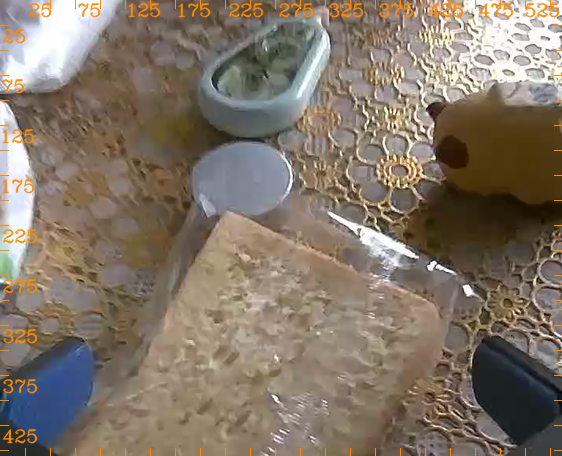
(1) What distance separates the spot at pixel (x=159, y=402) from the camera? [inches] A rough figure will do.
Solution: 6
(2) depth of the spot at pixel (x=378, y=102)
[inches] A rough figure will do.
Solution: 11
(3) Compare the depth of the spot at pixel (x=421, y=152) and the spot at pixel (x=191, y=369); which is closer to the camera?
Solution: spot at pixel (x=191, y=369)
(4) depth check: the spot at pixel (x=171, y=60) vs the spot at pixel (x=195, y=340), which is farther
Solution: spot at pixel (x=171, y=60)
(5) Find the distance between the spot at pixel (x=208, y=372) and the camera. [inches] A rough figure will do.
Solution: 7
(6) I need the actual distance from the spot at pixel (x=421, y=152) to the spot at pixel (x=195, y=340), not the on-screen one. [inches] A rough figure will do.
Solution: 5
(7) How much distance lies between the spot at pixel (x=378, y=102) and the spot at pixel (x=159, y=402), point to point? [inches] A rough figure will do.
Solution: 7
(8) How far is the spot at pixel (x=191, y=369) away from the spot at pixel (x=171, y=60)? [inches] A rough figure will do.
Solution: 7
